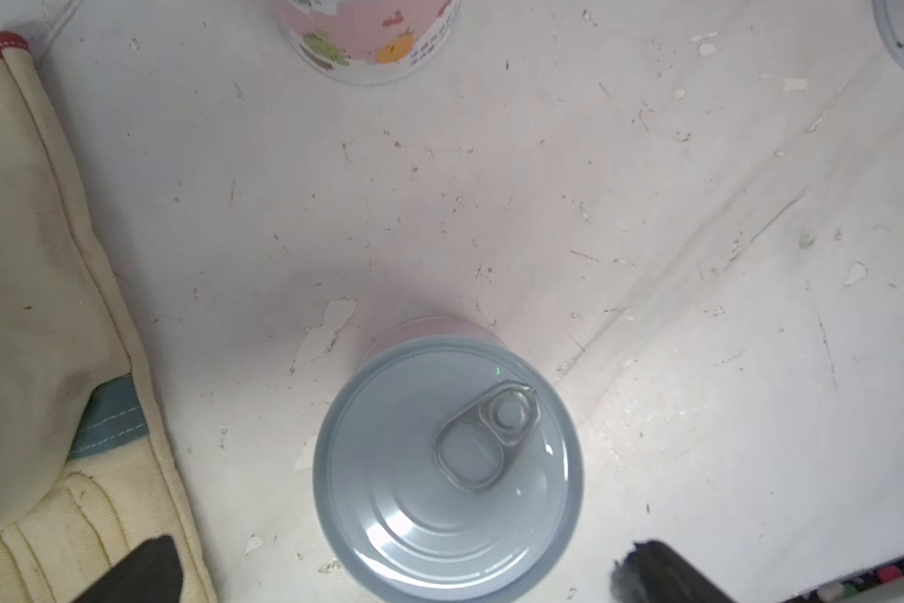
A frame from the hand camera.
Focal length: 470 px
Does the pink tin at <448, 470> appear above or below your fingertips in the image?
above
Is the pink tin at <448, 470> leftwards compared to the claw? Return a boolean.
false
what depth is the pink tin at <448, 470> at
5.1in
